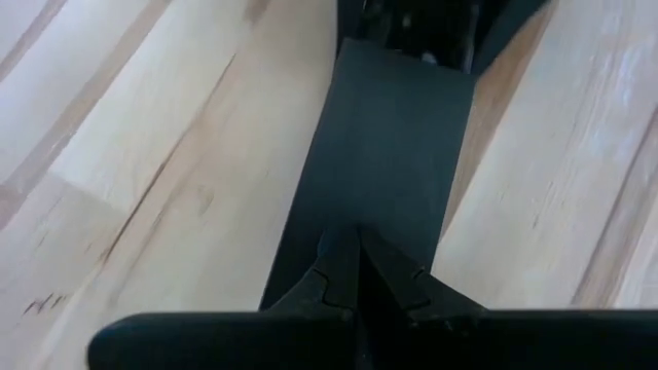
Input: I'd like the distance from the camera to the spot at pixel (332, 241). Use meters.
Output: 0.103 m.
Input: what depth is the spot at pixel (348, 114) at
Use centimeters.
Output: 11.0 cm.
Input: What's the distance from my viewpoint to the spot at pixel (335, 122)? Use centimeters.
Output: 10.9 cm.
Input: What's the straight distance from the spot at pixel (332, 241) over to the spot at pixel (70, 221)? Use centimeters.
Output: 11.6 cm.
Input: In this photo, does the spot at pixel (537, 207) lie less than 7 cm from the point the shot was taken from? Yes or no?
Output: No.
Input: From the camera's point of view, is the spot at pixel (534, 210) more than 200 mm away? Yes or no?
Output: No.
